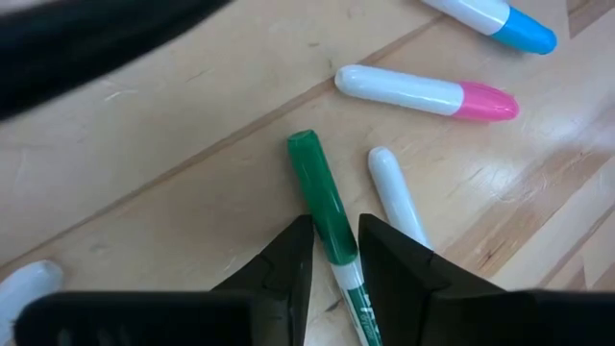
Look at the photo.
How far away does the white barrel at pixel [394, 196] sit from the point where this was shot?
around 0.112 m
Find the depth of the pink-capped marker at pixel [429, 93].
around 0.112 m
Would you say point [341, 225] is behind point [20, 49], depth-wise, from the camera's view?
yes
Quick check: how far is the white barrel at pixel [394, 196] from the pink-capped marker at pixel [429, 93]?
around 0.039 m
